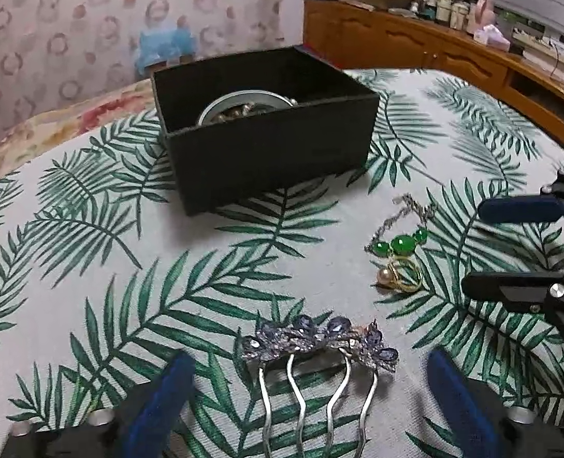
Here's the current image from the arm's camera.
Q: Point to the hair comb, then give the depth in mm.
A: (313, 339), 120 mm
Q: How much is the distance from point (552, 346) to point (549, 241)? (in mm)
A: 91 mm
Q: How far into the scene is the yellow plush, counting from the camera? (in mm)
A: This image doesn't seem to have a yellow plush in it.
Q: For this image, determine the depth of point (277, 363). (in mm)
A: 125 mm
